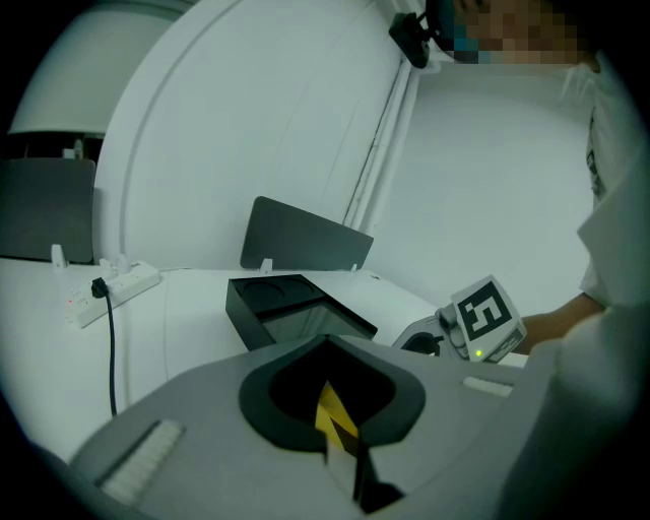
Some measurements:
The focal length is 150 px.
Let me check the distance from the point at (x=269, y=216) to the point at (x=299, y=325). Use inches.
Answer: Roughly 13.4 inches.
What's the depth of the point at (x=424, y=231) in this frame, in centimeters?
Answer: Approximately 92.6 centimeters.
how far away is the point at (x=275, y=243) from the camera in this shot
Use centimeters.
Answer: Its depth is about 50.9 centimeters.
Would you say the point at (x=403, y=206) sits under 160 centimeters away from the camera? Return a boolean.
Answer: True
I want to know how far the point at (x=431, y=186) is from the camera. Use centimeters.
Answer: I'd estimate 87.9 centimeters.
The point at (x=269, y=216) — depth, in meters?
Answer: 0.450 meters from the camera.
